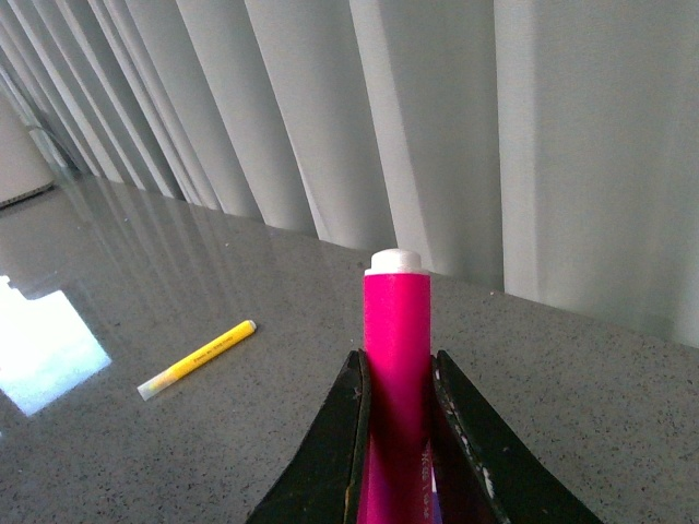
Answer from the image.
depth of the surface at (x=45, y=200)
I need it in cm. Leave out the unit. 123.4
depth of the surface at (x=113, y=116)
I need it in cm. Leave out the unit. 94.1
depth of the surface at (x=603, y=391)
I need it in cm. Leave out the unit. 32.8
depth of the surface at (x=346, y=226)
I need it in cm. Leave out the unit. 59.7
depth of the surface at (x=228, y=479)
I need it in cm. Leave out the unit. 33.5
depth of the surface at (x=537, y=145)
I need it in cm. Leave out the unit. 33.2
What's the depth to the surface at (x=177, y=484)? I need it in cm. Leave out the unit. 34.1
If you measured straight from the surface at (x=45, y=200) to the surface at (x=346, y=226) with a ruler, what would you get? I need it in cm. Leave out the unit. 108.6
